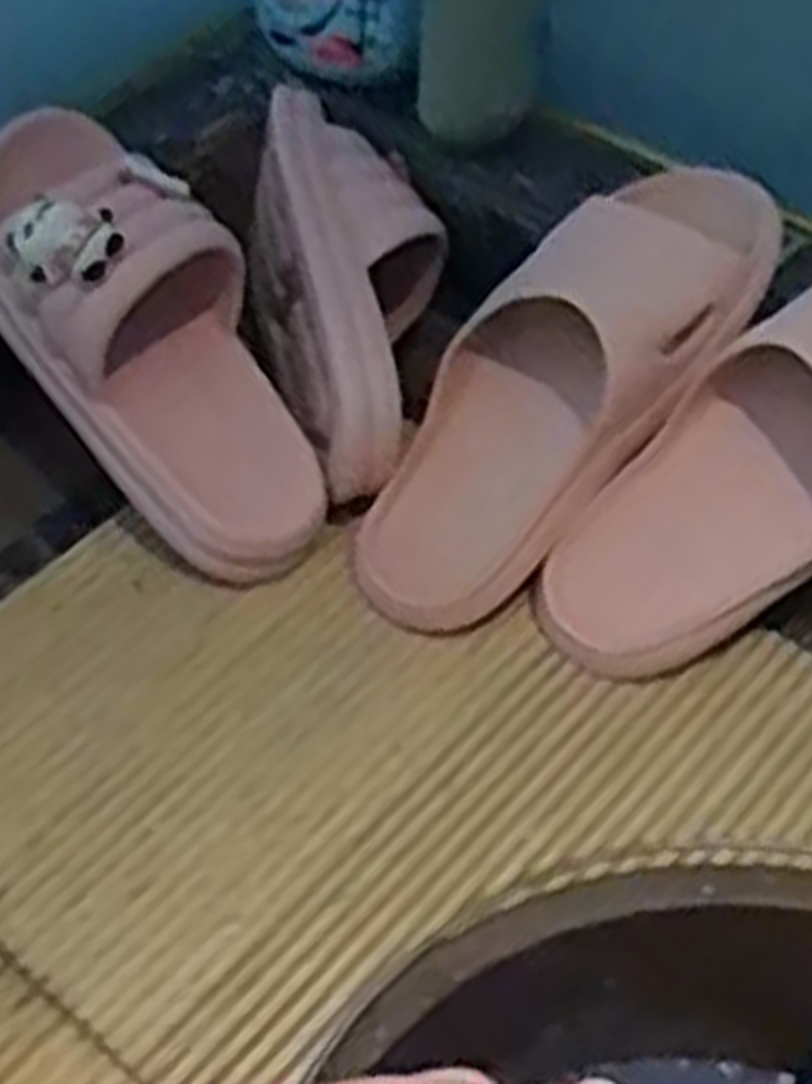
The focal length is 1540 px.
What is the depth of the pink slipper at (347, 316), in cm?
78.9
